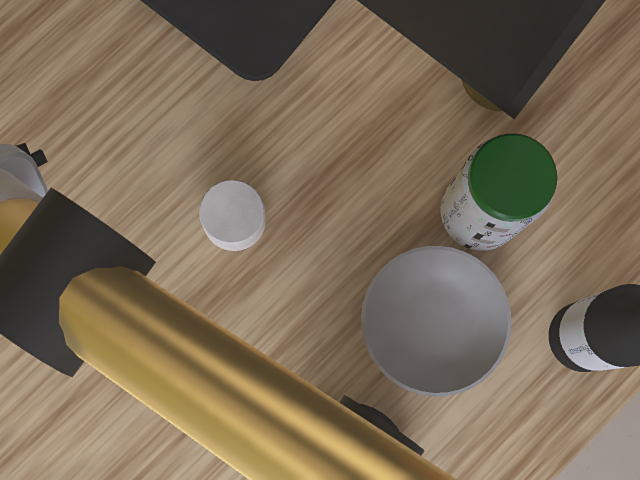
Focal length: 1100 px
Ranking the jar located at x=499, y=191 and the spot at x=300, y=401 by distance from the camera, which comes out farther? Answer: the jar located at x=499, y=191
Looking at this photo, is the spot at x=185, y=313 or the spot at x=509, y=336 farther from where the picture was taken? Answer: the spot at x=509, y=336
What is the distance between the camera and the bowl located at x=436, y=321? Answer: 0.934 metres
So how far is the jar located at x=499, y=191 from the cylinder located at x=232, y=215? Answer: 0.228 metres
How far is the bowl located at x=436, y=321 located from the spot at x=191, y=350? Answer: 0.417 metres
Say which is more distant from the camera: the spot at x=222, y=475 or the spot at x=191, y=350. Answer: the spot at x=222, y=475
